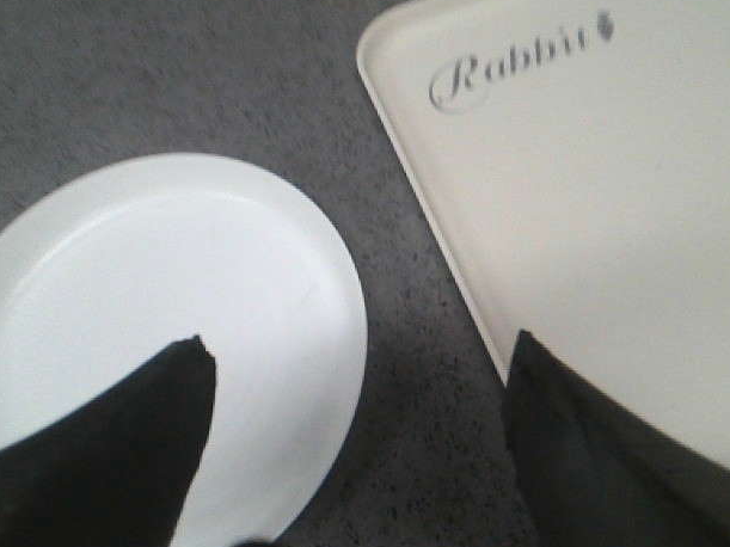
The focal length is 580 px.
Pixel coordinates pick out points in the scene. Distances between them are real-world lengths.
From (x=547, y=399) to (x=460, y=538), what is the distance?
13.7 cm

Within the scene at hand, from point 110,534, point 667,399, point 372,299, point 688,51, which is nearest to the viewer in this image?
point 110,534

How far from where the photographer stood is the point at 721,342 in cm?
22.6

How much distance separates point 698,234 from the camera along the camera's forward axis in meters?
0.25

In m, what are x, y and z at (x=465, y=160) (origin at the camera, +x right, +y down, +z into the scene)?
(0.047, -0.053, 0.275)

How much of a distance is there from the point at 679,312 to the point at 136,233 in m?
0.24

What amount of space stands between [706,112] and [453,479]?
7.84 inches

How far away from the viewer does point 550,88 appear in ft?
0.93

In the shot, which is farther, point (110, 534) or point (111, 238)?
point (111, 238)

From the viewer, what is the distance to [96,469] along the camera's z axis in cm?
8.0

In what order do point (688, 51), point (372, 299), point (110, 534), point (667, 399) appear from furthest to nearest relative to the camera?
1. point (688, 51)
2. point (372, 299)
3. point (667, 399)
4. point (110, 534)

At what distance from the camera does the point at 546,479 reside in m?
0.10

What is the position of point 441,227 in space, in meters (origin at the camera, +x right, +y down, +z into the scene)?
(0.034, -0.020, 0.258)

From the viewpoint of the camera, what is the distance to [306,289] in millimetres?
259

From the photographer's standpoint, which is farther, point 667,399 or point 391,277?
point 391,277

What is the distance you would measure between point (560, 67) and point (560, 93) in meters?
0.02

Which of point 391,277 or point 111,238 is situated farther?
point 111,238

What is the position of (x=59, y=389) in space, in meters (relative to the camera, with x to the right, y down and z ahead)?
(-0.132, 0.050, 0.257)

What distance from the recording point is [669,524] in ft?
0.23

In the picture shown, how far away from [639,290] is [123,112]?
0.27 m

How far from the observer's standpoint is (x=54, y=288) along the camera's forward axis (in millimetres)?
278

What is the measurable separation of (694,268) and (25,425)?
0.937 feet

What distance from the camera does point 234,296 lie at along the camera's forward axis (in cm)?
26.3
